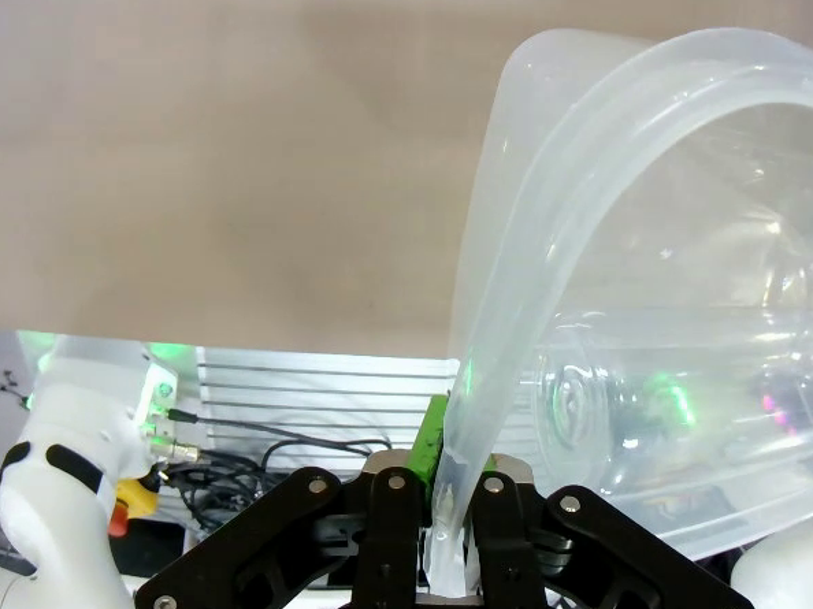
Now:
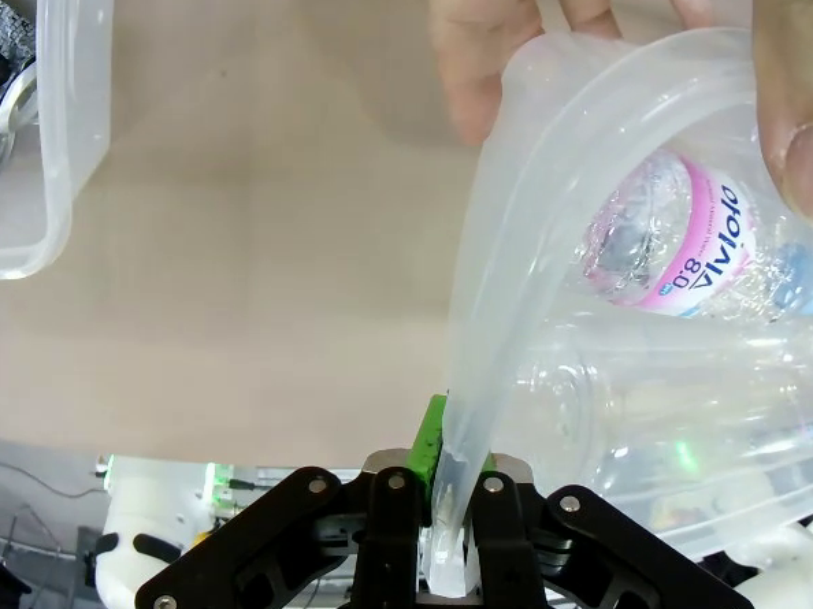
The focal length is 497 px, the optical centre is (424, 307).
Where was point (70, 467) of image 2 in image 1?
hidden
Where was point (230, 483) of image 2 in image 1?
[170, 413]
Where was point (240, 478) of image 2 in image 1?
[181, 408]
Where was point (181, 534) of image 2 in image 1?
[103, 454]
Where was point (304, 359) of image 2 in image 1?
[268, 174]
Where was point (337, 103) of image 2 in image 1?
out of view
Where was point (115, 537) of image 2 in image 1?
[27, 446]
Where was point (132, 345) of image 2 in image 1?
[73, 155]
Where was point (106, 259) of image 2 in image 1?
[69, 41]
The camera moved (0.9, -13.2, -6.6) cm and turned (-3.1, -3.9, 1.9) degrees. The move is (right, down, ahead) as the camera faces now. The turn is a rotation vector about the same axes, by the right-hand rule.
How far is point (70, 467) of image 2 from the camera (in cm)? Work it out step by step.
Same point in image 1: hidden, so can't triangulate
Estimated depth ≈ 164.7 cm
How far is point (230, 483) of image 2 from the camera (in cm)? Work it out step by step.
Same point in image 1: (170, 413)
Lens distortion: too large to triangulate
Estimated depth ≈ 59.8 cm
